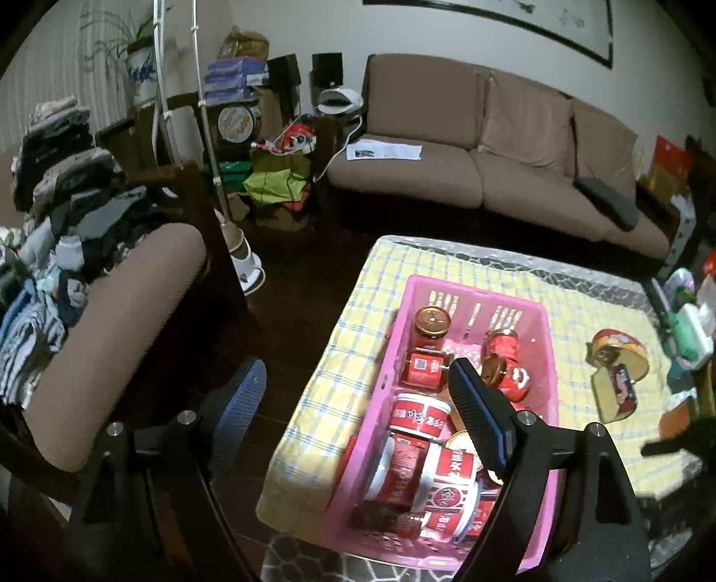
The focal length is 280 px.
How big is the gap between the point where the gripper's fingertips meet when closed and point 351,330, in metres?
0.277

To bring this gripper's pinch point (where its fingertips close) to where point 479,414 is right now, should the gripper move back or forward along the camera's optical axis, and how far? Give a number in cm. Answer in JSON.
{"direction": "back", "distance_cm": 5.0}

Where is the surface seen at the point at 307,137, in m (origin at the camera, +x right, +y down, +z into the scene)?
(-0.214, -0.671, 1.078)

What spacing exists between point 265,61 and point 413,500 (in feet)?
5.958

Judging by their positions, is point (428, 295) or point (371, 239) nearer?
point (428, 295)

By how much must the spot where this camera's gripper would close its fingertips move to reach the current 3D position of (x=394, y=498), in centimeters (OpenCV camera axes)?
(2.9, 12.6, 3.6)

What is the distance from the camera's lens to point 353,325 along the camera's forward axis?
41.4 cm

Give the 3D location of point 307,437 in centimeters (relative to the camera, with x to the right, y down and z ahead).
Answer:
(-5.9, 17.7, 29.4)

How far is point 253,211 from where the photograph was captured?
4.429 ft

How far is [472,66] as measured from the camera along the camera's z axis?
1.001m

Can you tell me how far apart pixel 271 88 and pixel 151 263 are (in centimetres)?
129.1

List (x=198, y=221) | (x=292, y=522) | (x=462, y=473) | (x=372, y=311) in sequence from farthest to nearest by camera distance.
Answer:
(x=198, y=221) > (x=372, y=311) > (x=292, y=522) > (x=462, y=473)

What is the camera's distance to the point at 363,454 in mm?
199

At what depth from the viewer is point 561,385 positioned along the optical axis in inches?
12.53

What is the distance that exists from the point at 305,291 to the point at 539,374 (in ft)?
2.908

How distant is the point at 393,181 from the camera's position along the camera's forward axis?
942 mm

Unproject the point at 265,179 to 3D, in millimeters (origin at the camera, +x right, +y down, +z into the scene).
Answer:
(-401, -485, 1113)

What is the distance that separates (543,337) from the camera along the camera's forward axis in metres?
0.284

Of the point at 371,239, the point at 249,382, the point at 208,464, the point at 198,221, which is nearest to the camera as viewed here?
the point at 208,464

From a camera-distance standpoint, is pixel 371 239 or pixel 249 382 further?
pixel 371 239

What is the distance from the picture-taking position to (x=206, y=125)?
78.1 cm

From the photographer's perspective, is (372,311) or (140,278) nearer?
(372,311)

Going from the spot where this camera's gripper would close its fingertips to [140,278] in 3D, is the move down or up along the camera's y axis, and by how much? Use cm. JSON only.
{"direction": "up", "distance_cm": 6.0}

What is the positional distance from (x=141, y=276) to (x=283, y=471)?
521 millimetres

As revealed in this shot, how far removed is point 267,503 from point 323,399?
0.507ft

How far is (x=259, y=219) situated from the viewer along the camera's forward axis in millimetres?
1315

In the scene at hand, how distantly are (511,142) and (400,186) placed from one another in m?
0.728
